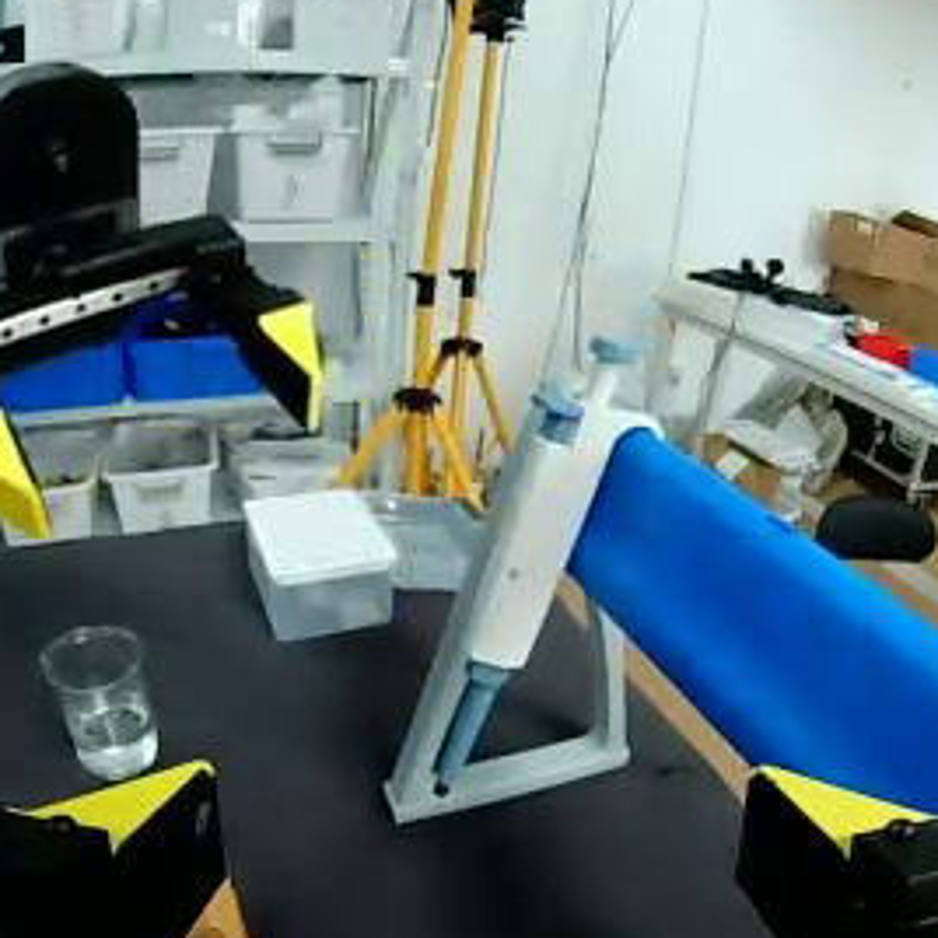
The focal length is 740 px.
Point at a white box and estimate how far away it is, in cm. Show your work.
Location: (320, 558)
Edge pixels: (252, 574), (394, 553)
Size in the image = √((394 − 252)² + (574 − 553)²) = 144 px
Physical size ≈ 11.4 cm
Distance from the camera = focal length × physical size ÷ size in the image = 740 × 11.4 ÷ 144 = 58.6 cm
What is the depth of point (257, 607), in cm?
60.9
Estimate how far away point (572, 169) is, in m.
2.40
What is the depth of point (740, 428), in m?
2.93
